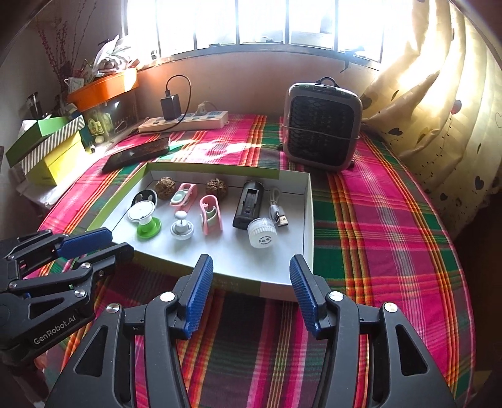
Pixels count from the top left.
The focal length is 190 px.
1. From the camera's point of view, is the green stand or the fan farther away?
fan
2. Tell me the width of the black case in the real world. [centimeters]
2.4
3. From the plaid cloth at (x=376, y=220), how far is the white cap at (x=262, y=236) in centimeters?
16.2
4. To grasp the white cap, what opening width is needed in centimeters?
2.6
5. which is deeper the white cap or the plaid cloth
plaid cloth
